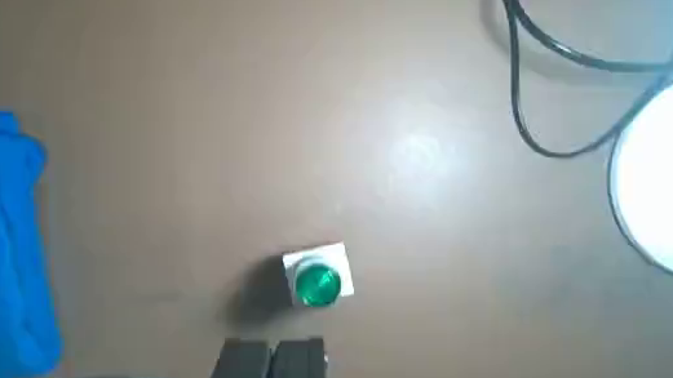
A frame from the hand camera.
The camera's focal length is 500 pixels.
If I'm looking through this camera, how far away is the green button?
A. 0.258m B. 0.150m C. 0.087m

A

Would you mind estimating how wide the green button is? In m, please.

0.023m

